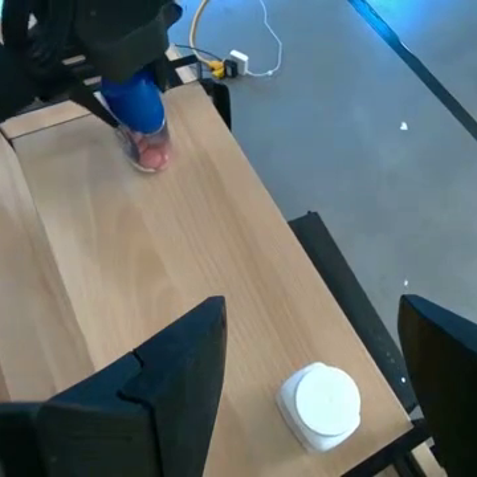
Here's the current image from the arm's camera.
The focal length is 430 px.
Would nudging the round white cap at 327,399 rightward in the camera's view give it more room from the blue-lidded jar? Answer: Yes.
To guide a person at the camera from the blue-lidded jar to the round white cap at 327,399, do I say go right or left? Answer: Right.
